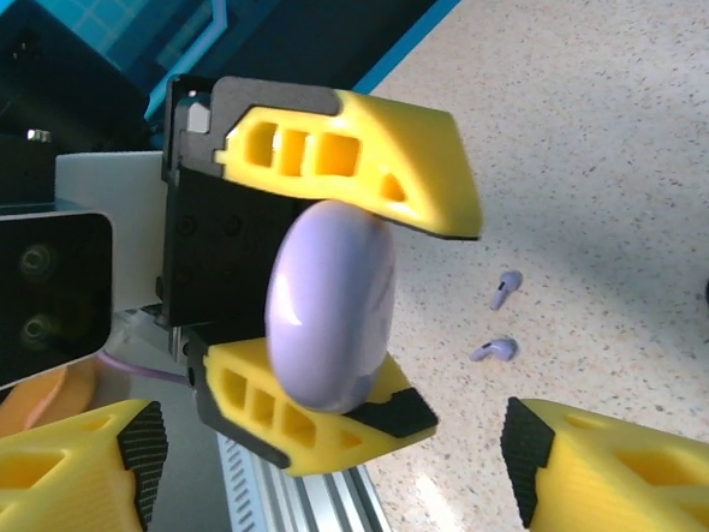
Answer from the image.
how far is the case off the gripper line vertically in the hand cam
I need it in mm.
up by 23
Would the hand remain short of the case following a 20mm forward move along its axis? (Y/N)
N.
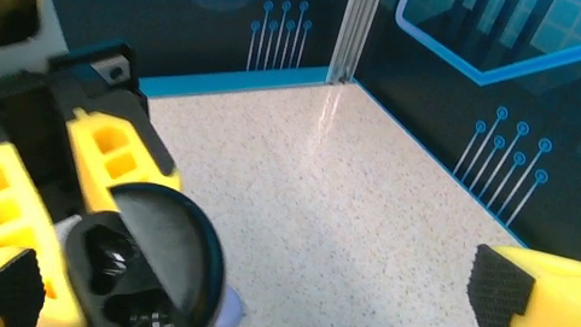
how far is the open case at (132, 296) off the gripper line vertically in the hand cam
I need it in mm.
down by 28
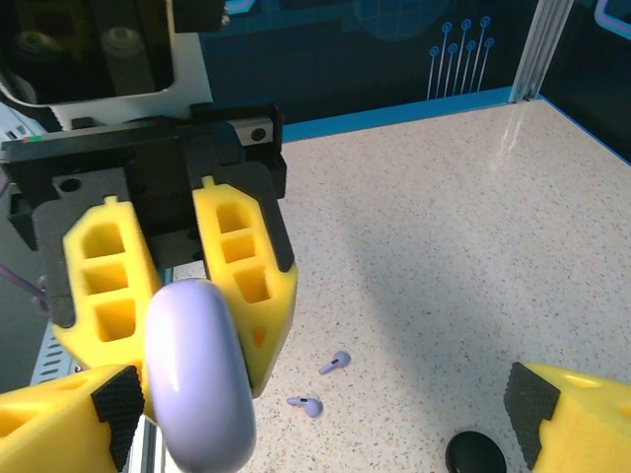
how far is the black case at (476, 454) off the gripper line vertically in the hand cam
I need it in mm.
down by 238
